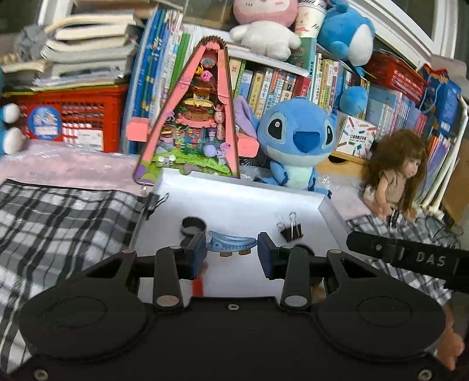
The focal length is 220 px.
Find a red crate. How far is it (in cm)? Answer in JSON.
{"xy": [73, 117], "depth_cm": 33.7}
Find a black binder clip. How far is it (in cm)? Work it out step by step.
Location: (290, 230)
Endpoints: (279, 231), (299, 223)
Size in pixels = sqrt((299 - 279)^2 + (231 - 223)^2) = 22 px
True size ≈ 3.3 cm
Distance from the camera = focal length * true size / size in pixels = 220 * 3.3 / 22 = 33.0 cm
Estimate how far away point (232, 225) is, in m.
0.304
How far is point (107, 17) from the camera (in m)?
0.244
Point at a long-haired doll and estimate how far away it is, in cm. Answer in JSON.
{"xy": [393, 173], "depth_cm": 45.0}
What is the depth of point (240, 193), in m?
0.362
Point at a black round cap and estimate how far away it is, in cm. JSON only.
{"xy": [192, 226], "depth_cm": 27.5}
